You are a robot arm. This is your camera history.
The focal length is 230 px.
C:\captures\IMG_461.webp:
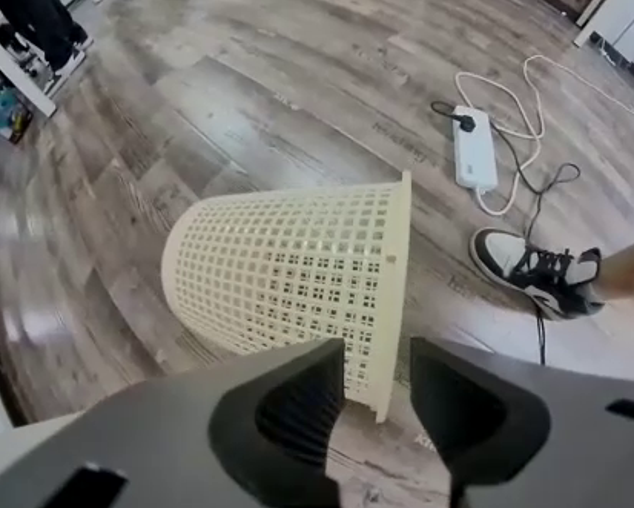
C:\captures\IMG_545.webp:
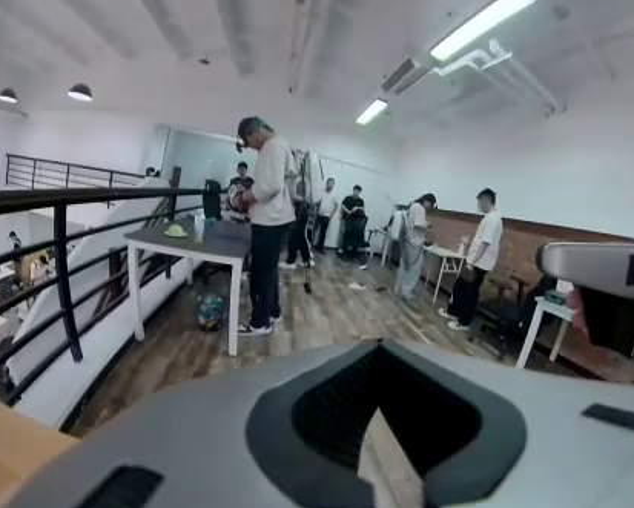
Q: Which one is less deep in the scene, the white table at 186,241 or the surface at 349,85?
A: The white table at 186,241.
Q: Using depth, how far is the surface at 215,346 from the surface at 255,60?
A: About 4.916 meters.
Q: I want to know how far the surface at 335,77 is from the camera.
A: About 3.689 meters.
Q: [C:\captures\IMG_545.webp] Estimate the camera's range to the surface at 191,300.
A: About 2.276 meters.
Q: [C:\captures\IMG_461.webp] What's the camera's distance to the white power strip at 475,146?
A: About 0.394 meters.
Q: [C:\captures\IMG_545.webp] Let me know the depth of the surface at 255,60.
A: About 3.786 meters.
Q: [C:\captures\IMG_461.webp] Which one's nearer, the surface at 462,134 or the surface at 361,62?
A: The surface at 462,134.
